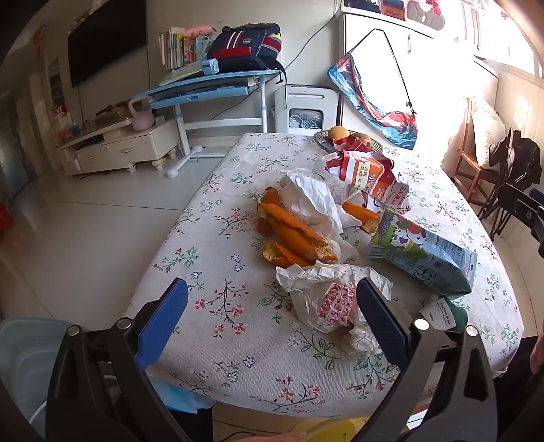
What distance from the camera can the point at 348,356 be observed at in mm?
133

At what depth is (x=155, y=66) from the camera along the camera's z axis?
42.34 inches

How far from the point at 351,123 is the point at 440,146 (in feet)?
2.160

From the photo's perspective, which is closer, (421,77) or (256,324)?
(256,324)

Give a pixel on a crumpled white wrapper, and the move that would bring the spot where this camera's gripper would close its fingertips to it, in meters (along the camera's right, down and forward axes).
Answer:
[326, 295], offset (0.042, 0.022, 0.016)

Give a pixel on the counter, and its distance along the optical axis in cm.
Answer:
(238, 340), 14.8 cm

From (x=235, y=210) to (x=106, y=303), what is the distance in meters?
0.749

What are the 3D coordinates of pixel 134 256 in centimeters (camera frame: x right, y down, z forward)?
(-59.1, 15.5, 76.0)

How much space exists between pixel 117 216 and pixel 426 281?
1.314 m

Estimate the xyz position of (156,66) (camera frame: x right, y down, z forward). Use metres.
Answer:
(-0.858, -1.160, 1.077)

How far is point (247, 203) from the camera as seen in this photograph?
28.6 centimetres

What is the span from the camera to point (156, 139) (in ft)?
3.758

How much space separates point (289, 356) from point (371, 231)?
17.2 cm

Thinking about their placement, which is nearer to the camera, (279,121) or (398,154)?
(398,154)

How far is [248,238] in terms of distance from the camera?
0.235 metres

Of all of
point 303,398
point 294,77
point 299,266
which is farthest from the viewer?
point 294,77

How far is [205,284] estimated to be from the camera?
0.626ft

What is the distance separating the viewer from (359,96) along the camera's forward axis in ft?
2.886

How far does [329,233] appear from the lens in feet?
0.702
